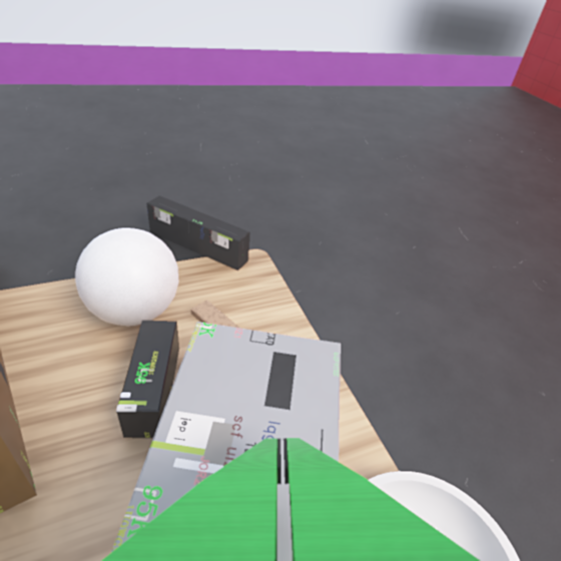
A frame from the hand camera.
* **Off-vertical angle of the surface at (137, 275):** 39°
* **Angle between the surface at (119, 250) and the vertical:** 69°
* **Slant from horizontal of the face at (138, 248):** 24°
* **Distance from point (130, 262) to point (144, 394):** 3 in
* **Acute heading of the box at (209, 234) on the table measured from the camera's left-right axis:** 29°
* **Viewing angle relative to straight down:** 50°
